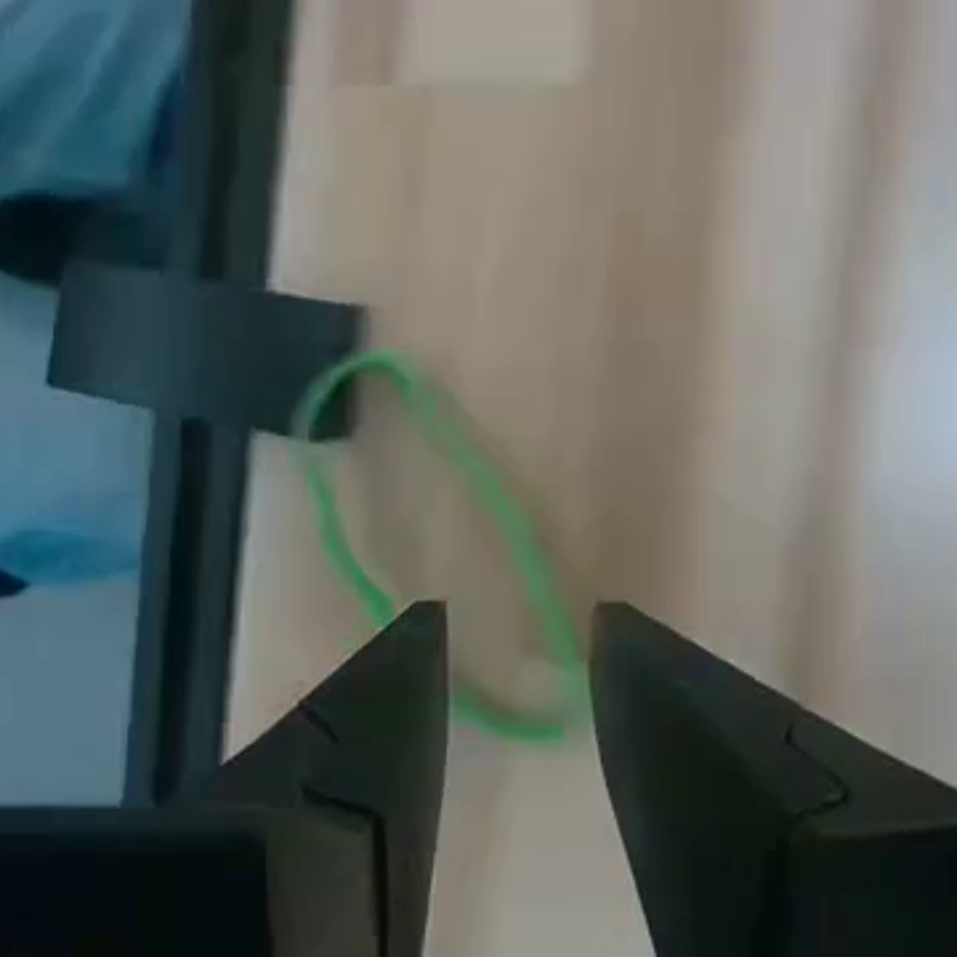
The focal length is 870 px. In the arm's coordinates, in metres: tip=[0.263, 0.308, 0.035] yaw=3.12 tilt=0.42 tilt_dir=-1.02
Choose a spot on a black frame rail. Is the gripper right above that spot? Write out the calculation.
Black frame rail: pixel (203, 349)
Going straight down, the gripper lands at: (562, 586)
Error right in the picture ≈ -0.065 m
Error up in the picture ≈ 0.044 m
Picture right, in the arm's axes = (cos(yaw), sin(yaw)) = (cos(3.12), sin(3.12)) = (-1.000, 0.022)
Picture up, in the arm's axes = (-sin(yaw), cos(yaw)) = (-0.022, -1.000)
Move = error right × picture right + error up × picture up = -0.065 × (-1.000, 0.022) + 0.044 × (-0.022, -1.000) = (0.064, -0.045) m
New position = tip + move = (0.263, 0.308) + (0.064, -0.045) = (0.327, 0.263) m
Distance to move = √(0.064² + (-0.045)²) = 0.078 m
Lined up (within 0.02 m)? 0.078 ≥ 0.02, so no
